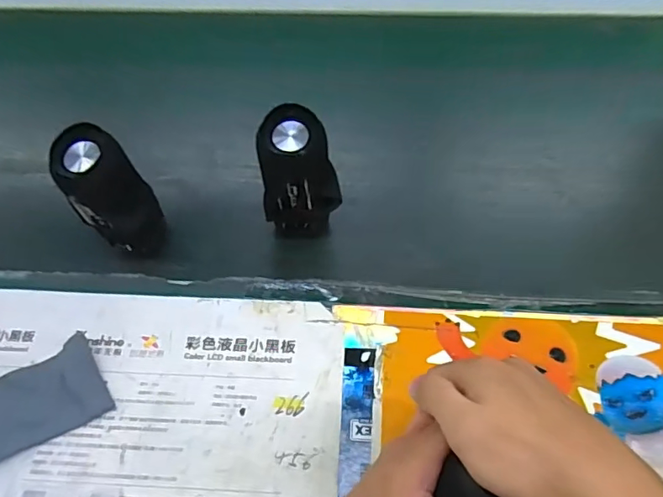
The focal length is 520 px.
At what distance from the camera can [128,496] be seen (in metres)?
0.424

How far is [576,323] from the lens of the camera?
1.672 feet

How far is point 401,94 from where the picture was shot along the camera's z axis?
1.052 metres

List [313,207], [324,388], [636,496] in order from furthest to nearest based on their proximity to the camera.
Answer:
1. [313,207]
2. [324,388]
3. [636,496]

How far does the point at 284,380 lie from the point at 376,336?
99 millimetres

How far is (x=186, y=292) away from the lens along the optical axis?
0.533 metres

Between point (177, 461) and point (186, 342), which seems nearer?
point (177, 461)

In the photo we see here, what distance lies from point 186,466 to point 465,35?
894 mm

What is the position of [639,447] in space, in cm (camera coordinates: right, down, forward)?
(26.5, 17.3, 43.3)

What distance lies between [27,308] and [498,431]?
0.477m

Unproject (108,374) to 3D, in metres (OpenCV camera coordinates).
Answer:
(-0.213, 0.122, 0.484)

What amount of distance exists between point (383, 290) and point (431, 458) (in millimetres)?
237

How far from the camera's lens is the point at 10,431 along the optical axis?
45.2 centimetres

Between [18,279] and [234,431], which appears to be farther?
[18,279]

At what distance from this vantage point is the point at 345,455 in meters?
0.440

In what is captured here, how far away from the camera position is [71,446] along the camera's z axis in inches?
17.67

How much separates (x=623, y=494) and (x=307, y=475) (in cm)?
25.7

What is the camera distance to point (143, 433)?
45.3 cm

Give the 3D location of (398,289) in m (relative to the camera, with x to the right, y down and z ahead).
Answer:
(0.069, 0.044, 0.531)

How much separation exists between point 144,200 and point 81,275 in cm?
10.7

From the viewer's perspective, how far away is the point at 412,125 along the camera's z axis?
1.073m

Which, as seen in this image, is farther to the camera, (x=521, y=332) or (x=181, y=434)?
(x=521, y=332)

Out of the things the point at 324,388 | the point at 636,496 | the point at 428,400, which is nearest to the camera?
the point at 636,496
